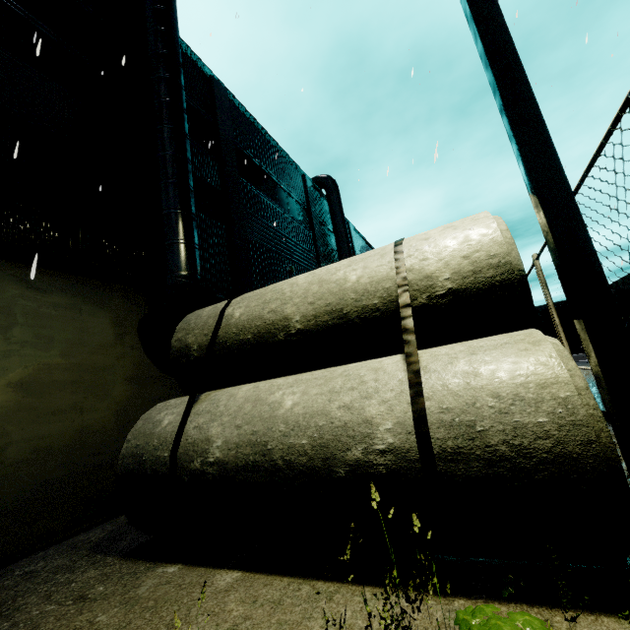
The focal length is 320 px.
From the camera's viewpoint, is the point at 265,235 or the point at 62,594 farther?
the point at 265,235

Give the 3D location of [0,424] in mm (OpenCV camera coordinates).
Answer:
(-5062, 1767, 5070)

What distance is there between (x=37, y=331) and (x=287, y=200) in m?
14.1

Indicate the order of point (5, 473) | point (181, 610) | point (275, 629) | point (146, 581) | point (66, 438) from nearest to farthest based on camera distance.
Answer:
point (275, 629) → point (181, 610) → point (146, 581) → point (5, 473) → point (66, 438)

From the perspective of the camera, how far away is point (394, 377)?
3.24 meters

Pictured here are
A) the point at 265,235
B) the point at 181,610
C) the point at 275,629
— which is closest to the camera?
the point at 275,629

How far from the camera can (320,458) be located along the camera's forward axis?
10.2ft

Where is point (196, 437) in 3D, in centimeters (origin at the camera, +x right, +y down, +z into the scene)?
(-151, 156, 401)

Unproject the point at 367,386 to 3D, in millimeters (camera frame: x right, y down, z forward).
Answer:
(553, 750, 3309)

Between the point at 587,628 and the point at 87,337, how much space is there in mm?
8051

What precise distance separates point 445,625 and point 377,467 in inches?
42.1

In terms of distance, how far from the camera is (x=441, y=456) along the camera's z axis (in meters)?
2.63

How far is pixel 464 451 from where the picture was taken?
256 cm

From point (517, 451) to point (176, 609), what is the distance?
332 cm

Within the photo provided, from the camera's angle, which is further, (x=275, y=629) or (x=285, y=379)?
(x=285, y=379)

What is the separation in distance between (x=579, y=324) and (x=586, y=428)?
858mm

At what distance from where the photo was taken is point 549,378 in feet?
8.22

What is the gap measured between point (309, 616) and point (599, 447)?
2560 millimetres

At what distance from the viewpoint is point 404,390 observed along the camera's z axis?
3.05 m

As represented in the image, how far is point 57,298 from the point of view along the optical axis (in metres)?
6.23

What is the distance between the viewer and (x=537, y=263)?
461cm

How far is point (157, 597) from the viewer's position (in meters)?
3.16

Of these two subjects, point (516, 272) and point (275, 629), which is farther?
point (516, 272)
